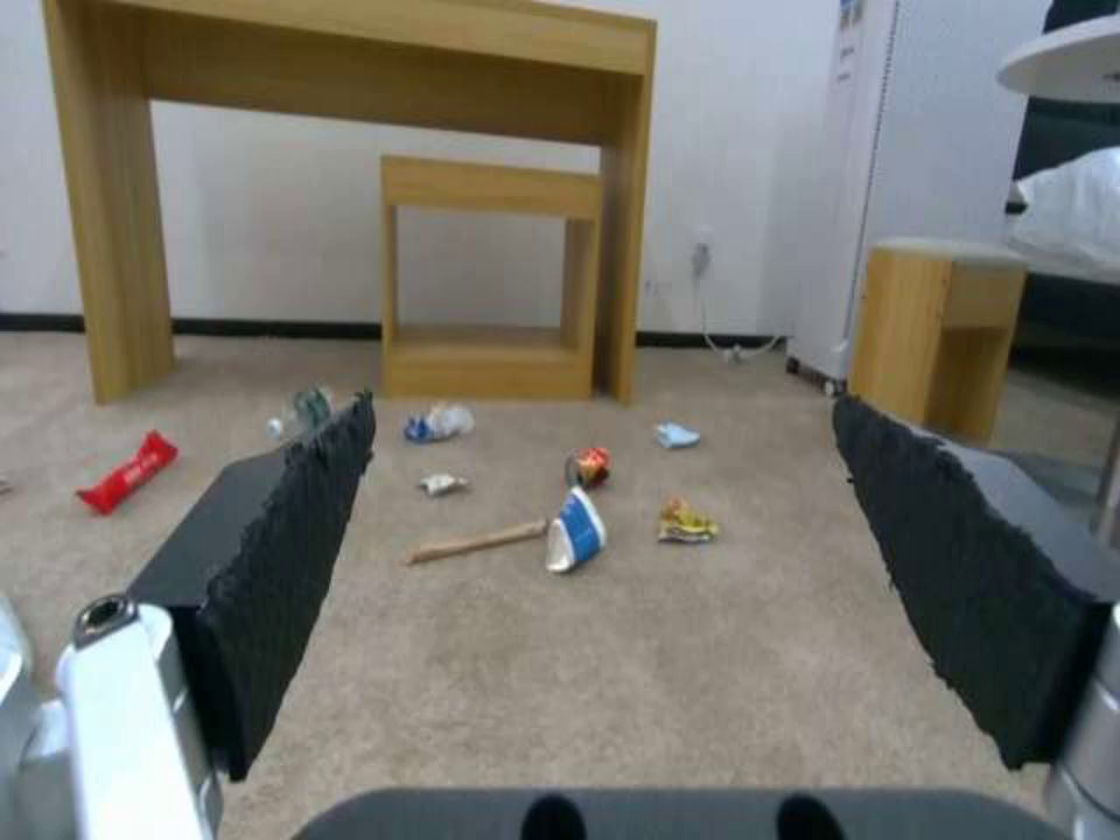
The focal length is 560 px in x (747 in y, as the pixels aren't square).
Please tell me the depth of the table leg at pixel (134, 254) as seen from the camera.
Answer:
Around 144.6 centimeters
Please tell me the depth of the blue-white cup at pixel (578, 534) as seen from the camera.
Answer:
Around 90.5 centimeters
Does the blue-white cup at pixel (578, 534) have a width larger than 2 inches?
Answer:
Yep
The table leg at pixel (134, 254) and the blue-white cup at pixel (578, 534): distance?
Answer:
Around 134.6 centimeters
